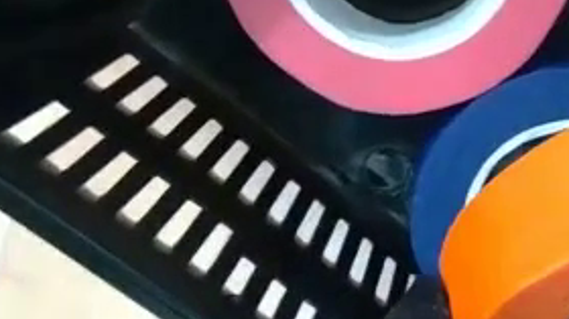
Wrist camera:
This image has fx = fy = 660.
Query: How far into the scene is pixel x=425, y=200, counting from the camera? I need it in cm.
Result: 12.8
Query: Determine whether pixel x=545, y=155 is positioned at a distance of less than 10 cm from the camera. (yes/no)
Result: Yes.
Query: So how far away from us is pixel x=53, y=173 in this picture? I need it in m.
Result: 0.111
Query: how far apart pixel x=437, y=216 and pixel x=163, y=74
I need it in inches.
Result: 2.5
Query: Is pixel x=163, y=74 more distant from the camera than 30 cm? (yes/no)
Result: No.
